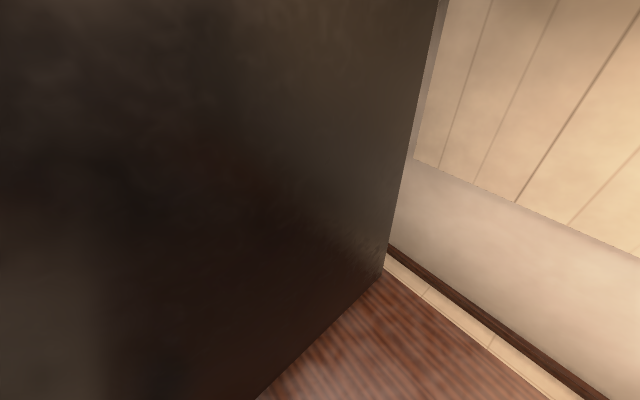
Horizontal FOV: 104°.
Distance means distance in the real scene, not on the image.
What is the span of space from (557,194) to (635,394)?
1081 millimetres

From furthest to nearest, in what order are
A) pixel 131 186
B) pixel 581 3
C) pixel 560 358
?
pixel 560 358 → pixel 581 3 → pixel 131 186

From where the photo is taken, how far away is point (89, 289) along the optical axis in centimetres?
23.6

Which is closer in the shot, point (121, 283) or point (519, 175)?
point (121, 283)

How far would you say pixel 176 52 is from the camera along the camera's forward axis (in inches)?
7.58

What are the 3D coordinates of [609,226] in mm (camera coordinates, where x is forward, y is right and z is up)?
(878, 1019, -93)

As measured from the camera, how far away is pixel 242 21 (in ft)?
0.696

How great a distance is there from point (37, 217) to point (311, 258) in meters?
0.379

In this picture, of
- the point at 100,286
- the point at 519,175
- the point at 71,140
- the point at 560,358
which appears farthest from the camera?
the point at 560,358

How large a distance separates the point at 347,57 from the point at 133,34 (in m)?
0.221

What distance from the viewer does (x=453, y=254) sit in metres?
1.560

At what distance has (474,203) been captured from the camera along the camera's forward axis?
128.2cm

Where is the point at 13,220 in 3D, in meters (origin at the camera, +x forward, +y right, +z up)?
(0.177, -0.218, -0.015)

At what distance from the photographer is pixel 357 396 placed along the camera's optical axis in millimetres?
658

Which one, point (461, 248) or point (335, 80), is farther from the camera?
point (461, 248)

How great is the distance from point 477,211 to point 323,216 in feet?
3.834

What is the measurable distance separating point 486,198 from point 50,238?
145.1cm

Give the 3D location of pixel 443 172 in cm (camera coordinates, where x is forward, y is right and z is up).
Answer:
(132.9, 65.9, 14.7)

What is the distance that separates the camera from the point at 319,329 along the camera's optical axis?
0.738 metres

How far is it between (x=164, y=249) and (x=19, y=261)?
0.100 m

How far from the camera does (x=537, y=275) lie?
3.993 ft

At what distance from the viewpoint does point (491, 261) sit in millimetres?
1376

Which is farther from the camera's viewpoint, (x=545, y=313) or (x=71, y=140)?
(x=545, y=313)
